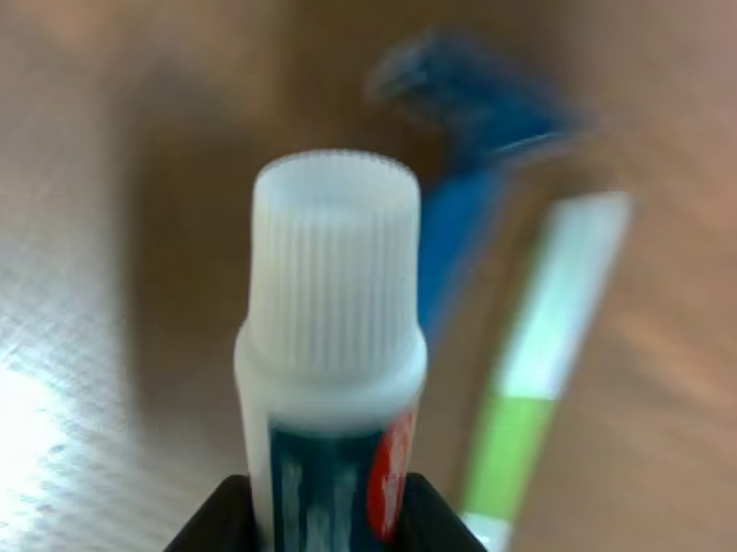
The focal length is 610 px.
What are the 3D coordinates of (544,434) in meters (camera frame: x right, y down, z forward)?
(0.045, 0.041, 0.162)

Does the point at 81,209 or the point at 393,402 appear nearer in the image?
the point at 393,402

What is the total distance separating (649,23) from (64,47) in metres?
0.133

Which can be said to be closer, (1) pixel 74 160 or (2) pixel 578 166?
(1) pixel 74 160

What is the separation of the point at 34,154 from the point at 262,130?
4.6cm

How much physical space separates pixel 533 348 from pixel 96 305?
10.0cm

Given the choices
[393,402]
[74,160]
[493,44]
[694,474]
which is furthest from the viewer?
[694,474]

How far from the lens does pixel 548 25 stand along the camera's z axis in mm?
145

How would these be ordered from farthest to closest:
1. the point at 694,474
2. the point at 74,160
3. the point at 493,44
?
the point at 694,474 > the point at 493,44 > the point at 74,160

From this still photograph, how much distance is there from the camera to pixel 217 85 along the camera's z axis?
0.125 meters

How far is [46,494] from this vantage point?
12.6 cm

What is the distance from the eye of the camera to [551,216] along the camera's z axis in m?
0.153

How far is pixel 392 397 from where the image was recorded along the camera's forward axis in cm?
7.8

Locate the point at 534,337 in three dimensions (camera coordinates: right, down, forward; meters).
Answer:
(0.039, 0.015, 0.149)

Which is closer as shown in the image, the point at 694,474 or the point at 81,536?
the point at 81,536

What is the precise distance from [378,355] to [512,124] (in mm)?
88

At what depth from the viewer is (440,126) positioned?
0.141 metres

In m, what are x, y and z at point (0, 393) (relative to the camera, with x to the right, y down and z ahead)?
(-0.077, 0.025, 0.120)

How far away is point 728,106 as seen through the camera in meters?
0.164

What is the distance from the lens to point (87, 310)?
123mm

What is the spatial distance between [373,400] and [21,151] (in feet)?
0.292

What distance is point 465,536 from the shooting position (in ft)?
0.236
